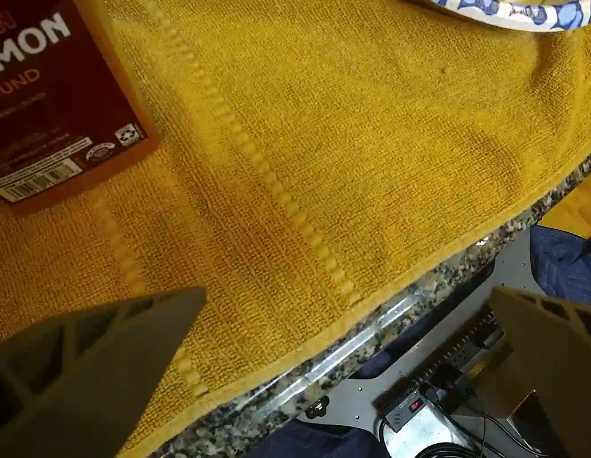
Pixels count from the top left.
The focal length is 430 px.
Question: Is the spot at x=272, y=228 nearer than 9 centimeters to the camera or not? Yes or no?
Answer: No

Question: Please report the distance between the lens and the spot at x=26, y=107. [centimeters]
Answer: Roughly 13.0 centimeters

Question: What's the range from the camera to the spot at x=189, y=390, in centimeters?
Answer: Roughly 17.9 centimeters

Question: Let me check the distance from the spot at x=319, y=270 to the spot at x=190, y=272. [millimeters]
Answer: Roughly 56 millimeters

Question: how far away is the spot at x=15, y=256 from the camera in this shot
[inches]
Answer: Roughly 7.4 inches

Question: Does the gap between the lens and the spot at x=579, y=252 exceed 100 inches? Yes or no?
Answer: No

